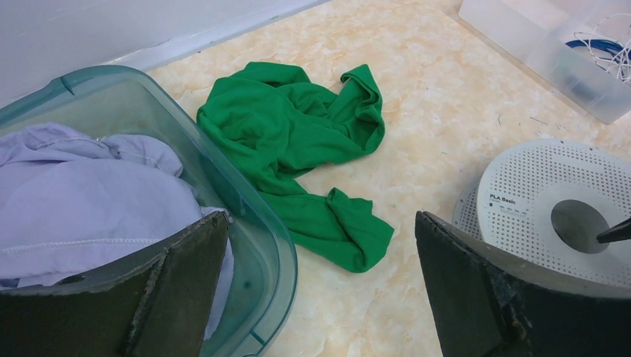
L/R of the green cloth @ (286, 126) w.r.t. gripper: left
the teal bin @ (106, 100) forward separation from the jaw tips along the tool axis (inches): 9.1
hand lateral shift for the pale perforated spool @ (548, 171) (inches; use signs: + is right): 9.3
the pale perforated spool @ (548, 171) forward separation from the jaw tips along the tool axis (inches): 5.5
the green cloth @ (286, 126) ahead of fingertips along the gripper's axis (inches): 8.0
the teal bin @ (106, 100) lateral side vs the fingertips: left
